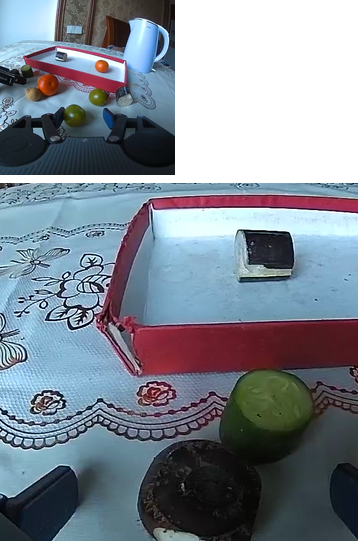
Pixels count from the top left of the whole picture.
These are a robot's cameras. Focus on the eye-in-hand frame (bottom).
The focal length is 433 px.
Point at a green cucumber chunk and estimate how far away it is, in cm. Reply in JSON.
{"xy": [266, 415], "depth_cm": 15.5}
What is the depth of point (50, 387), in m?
0.207
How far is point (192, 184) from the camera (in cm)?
50.6
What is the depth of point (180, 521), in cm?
12.7
